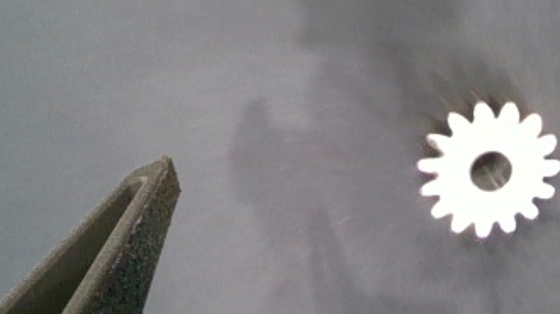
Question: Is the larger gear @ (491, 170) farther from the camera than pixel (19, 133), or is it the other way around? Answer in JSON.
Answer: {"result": "pixel (19, 133)"}

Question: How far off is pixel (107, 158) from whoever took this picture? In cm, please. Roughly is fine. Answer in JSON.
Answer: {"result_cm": 24}

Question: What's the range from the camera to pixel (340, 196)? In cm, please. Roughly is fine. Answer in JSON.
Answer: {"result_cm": 23}

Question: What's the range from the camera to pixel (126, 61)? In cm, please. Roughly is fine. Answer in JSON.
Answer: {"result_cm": 23}

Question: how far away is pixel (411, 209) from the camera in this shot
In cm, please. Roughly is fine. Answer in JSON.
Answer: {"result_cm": 23}

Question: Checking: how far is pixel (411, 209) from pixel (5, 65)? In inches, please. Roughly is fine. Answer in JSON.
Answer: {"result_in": 7}

